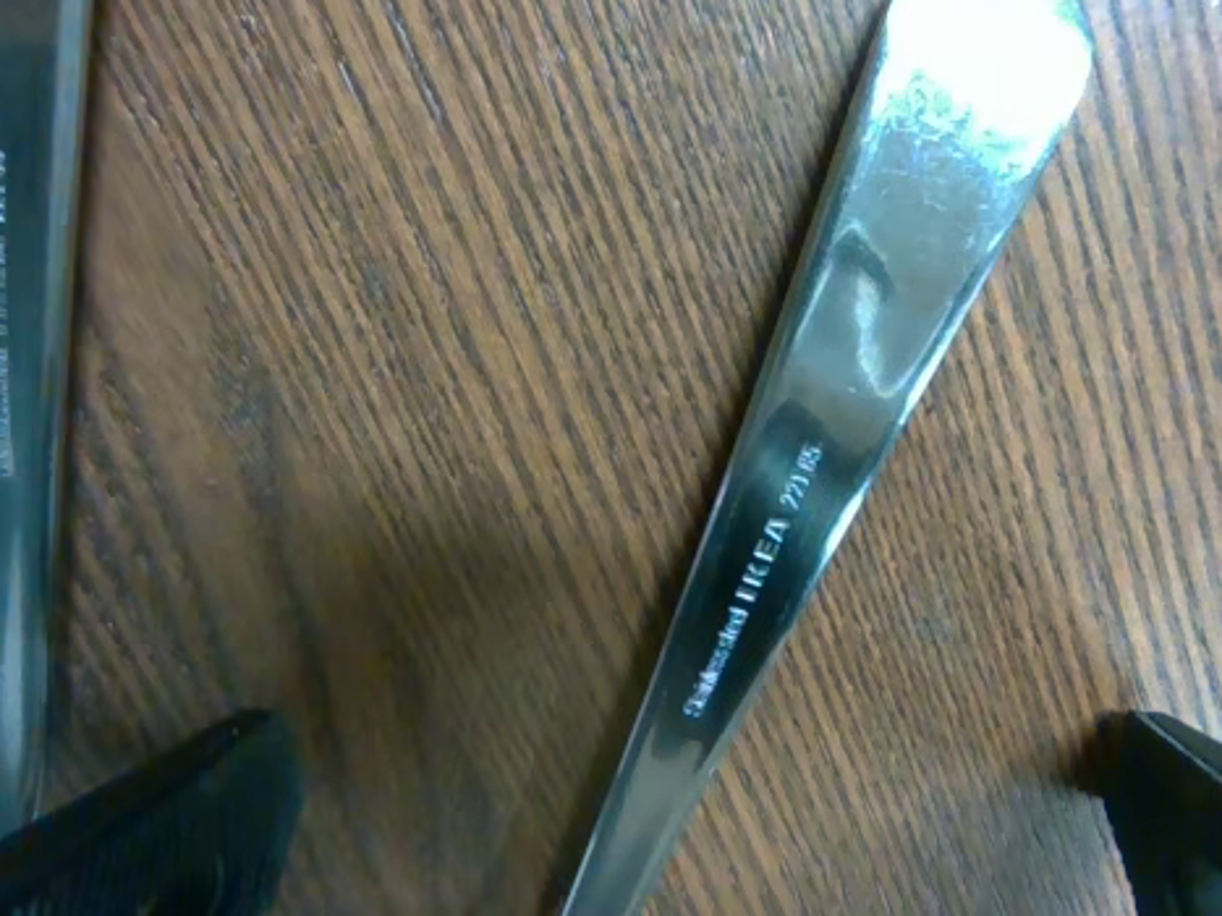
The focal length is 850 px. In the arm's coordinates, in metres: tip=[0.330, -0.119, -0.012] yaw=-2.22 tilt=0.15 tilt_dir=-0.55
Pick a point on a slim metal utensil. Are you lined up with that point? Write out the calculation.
Slim metal utensil: pixel (977, 69)
Where the gripper would land: (692, 753)
Error right in the picture ≈ 0.025 m
Error up in the picture ≈ 0.072 m
Picture right, in the arm's axes = (cos(yaw), sin(yaw)) = (cos(-2.22), sin(-2.22)) = (-0.605, -0.797)
Picture up, in the arm's axes = (-sin(yaw), cos(yaw)) = (0.797, -0.605)
Move = error right × picture right + error up × picture up = 0.025 × (-0.605, -0.797) + 0.072 × (0.797, -0.605) = (0.042, -0.063) m
Goal = tip + move = (0.330, -0.119) + (0.042, -0.063) = (0.372, -0.182) m
Distance to move = √(0.042² + (-0.063)²) = 0.076 m
Lined up (within 0.02 m)? 0.076 ≥ 0.02, so no
